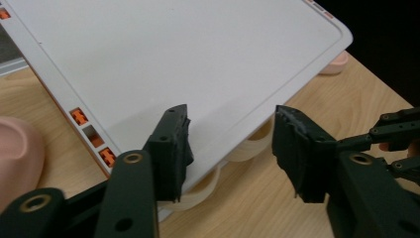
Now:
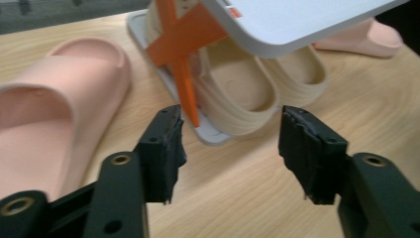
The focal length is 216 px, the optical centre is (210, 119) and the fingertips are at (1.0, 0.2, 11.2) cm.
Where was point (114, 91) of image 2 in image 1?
[21, 181]
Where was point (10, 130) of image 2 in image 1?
out of view
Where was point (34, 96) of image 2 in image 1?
out of view
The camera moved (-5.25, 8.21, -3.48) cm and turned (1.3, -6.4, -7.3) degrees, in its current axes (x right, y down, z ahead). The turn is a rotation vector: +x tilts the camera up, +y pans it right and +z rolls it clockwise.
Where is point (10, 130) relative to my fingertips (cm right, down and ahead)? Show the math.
Match in image 1: out of view, so can't triangulate
Depth by eye ≈ 21.5 cm
Right of the camera ≈ -20.1 cm
Down from the camera ≈ 1.1 cm
Offset = (right, down, depth) − fingertips = (-20.1, 1.1, 21.5) − (1.0, 0.2, 11.2) = (-21.1, 0.9, 10.3) cm
Between the fingers? no
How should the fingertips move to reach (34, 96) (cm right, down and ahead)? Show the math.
Match in image 1: out of view, so can't triangulate
Depth by eye ≈ 24.1 cm
Right of the camera ≈ -19.9 cm
Down from the camera ≈ -2.5 cm
Offset = (right, down, depth) − fingertips = (-19.9, -2.5, 24.1) − (1.0, 0.2, 11.2) = (-20.9, -2.7, 12.9) cm
Between the fingers? no
